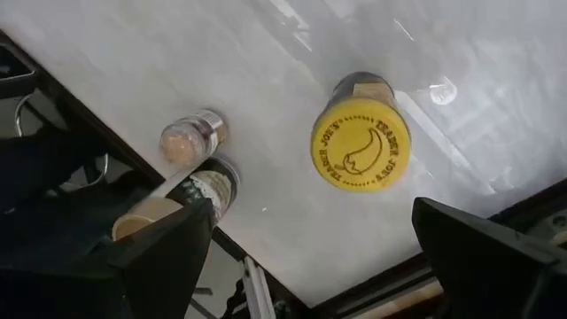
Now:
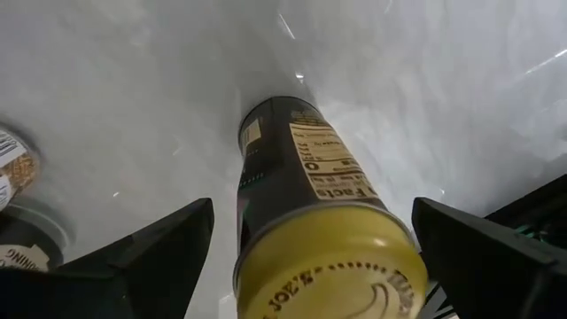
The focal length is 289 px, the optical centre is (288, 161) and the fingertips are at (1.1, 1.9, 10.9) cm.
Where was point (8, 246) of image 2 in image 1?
[216, 171]
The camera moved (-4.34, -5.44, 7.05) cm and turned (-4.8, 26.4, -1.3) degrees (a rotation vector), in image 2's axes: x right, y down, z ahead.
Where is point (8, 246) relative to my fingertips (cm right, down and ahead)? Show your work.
In image 1: (216, 171)
Lens distortion: small
Without the rotation = (216, 171) rotated by (4.8, -26.4, 1.3) degrees = (42, 142)
Disparity in y = 142 − 246 = -104 px
Pixels from centre = 142 − 161 = -19 px
Depth = (focal length × move down − pixels from centre × move ahead) / disparity = (289 × (-5.44) − (-19) × 7.05) / (-104) = (-1572.16 − (-133.95)) / (-104) = -1438.21 / (-104) = 13.8 cm
Right of the camera ≈ -13.6 cm
Down from the camera ≈ 4.1 cm
Offset = (right, down, depth) − fingertips = (-13.6, 4.1, 13.8) − (1.1, 1.9, 10.9) = (-14.7, 2.2, 2.9) cm
Between the fingers? no
